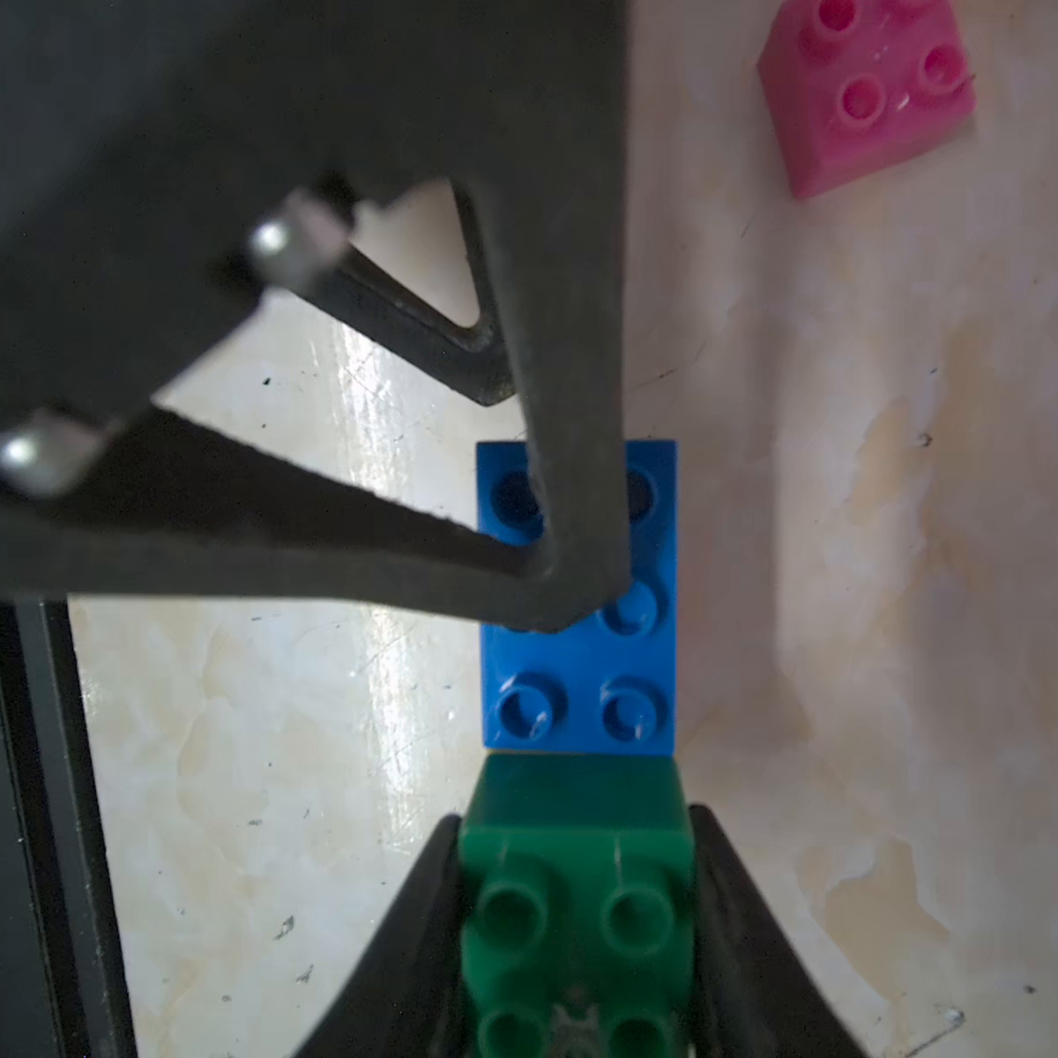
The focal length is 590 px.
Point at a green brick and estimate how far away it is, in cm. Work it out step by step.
Position in the image: (578, 835)
Edges: (468, 905), (693, 905)
Size in the image = 693 - 468 = 225 px
Real size ~ 2.9 cm
Depth = focal length * real size / size in the image = 590 * 2.9 / 225 = 7.6 cm
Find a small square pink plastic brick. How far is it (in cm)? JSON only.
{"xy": [860, 63], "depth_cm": 11.8}
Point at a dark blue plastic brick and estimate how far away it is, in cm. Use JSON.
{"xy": [578, 689], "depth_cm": 9.3}
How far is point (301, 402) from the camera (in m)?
0.152
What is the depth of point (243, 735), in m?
0.162
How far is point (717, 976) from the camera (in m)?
0.074
